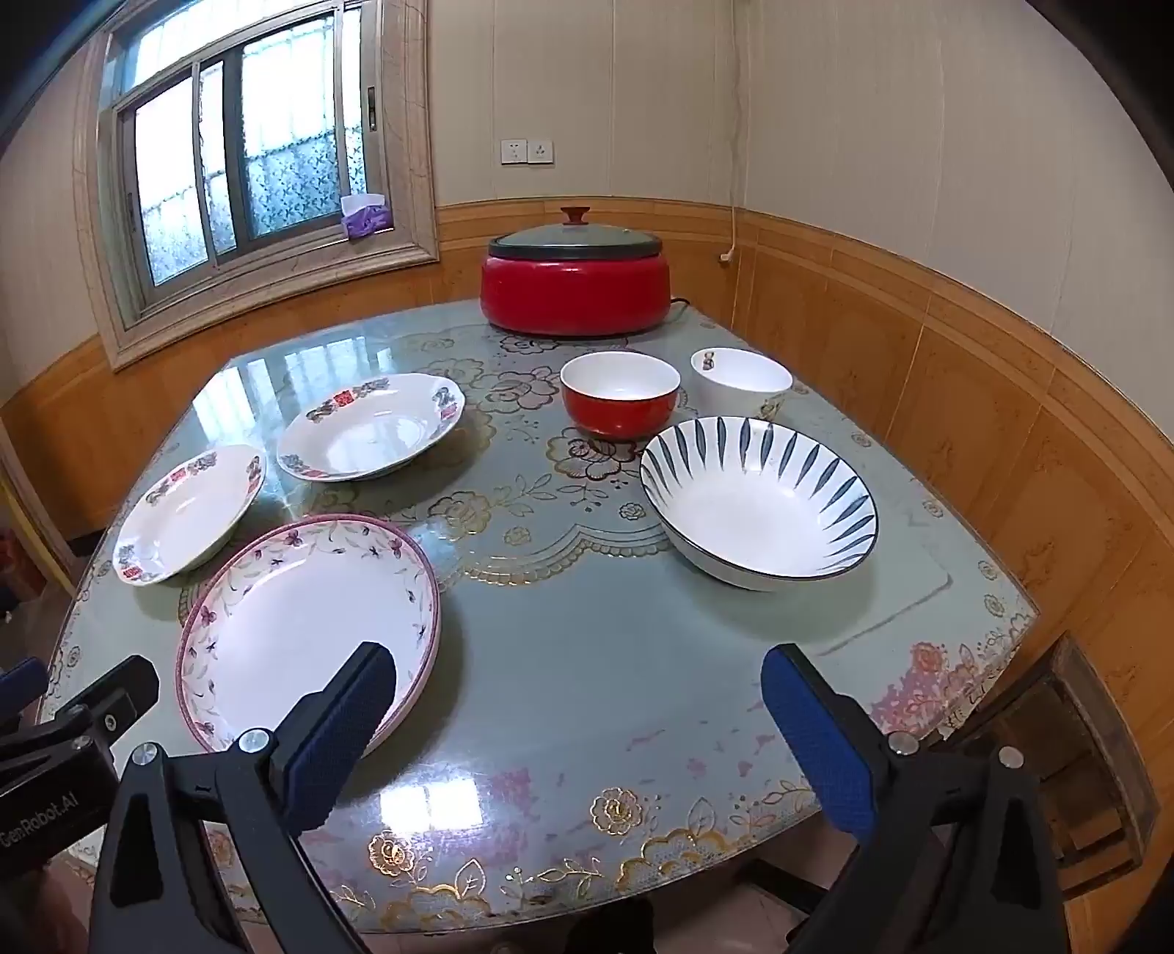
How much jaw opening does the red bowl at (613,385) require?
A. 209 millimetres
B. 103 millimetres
B.
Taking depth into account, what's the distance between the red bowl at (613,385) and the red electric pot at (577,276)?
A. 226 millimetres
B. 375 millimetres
A.
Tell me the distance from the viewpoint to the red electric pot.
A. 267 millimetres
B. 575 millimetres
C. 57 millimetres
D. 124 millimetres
B.
